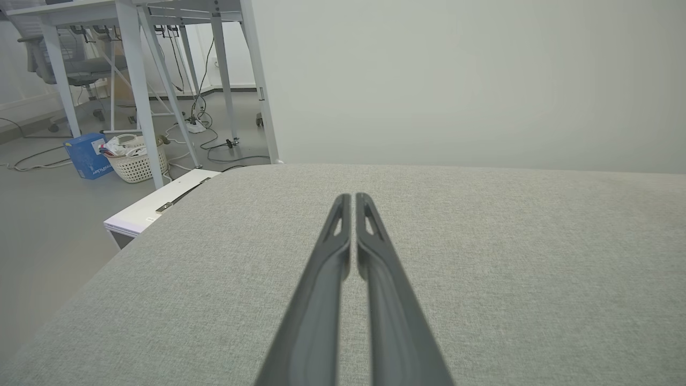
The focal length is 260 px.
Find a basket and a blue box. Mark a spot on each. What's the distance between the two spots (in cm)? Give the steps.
Basket: pixel (129, 165), depth ~ 123.8 cm
Blue box: pixel (91, 164), depth ~ 133.3 cm
Gap in the image plane ~ 29.6 cm
Depth gap = 133.3 - 123.8 = 9.5 cm
Total distance = sqrt(gap in the image plane**2 + depth gap**2) = sqrt(29.6**2 + 9.5**2) = 31.1 cm
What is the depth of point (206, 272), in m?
0.281
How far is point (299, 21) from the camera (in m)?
0.595
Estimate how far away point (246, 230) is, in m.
0.334
